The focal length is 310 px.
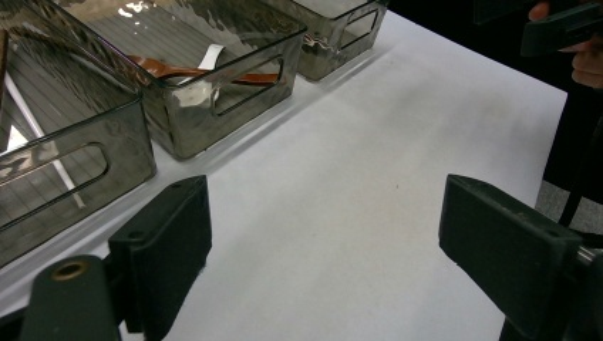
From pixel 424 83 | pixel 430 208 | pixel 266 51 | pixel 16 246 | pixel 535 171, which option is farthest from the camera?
pixel 424 83

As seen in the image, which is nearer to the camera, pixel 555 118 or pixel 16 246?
pixel 16 246

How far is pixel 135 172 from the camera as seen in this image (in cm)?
22.2

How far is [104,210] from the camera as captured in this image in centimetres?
21.6

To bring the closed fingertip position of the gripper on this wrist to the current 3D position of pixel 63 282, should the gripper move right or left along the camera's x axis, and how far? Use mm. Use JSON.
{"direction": "left", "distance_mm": 55}

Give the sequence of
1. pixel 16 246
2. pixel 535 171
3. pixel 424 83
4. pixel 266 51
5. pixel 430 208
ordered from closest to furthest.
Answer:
pixel 16 246
pixel 266 51
pixel 430 208
pixel 535 171
pixel 424 83

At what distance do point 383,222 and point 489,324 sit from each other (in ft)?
0.333

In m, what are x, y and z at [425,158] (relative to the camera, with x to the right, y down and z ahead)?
(0.128, -0.013, 0.316)

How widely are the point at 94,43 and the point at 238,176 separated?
0.144 meters

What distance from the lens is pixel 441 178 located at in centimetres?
30.3

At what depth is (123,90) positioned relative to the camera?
206mm

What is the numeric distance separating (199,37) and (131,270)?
0.373 m

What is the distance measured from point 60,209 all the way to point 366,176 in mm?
230

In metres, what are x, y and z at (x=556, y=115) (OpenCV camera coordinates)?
(0.350, -0.076, 0.419)

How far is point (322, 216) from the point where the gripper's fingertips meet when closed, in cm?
13.9

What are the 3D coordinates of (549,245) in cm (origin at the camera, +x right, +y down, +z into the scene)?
(5.0, 1.5, 6.1)

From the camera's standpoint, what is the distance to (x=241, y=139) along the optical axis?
0.932ft

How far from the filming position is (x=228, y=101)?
310 millimetres

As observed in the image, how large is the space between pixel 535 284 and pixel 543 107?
1.569ft

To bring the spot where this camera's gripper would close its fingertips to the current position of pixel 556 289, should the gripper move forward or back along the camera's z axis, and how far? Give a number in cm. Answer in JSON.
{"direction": "back", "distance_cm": 5.2}

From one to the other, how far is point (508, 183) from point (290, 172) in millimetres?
227

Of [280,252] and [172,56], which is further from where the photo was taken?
[172,56]

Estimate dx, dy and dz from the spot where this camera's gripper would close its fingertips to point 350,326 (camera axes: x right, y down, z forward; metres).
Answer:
(0.022, 0.093, 0.086)

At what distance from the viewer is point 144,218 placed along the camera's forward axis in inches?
2.90

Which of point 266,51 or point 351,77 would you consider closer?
point 266,51

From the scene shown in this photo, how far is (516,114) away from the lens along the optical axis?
0.402m

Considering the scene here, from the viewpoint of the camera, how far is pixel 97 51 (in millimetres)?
230
